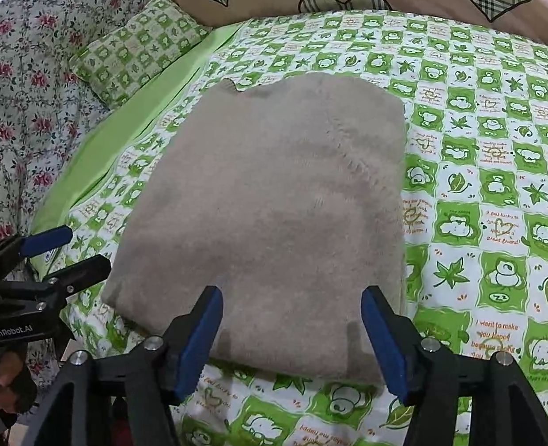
Q1. Give me the depth of the green checked sheet seen at (515, 194).
A1. roughly 16.7cm

Q2. Which is the closer of the two, point (502, 101) or the folded beige garment seen at (267, 212)?
A2. the folded beige garment seen at (267, 212)

Q3. Please identify which of point (507, 129) and point (251, 33) is nearest the camera.
A3. point (507, 129)

